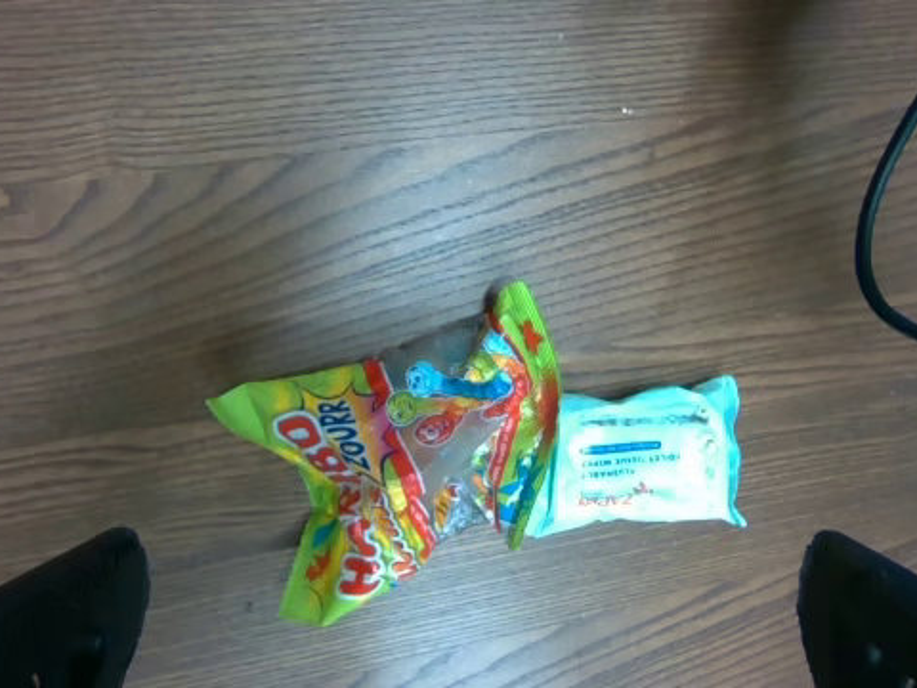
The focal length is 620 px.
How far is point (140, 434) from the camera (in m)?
0.31
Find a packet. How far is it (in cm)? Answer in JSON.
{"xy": [646, 459], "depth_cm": 33.3}
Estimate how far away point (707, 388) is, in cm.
35.4
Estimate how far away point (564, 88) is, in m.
0.33
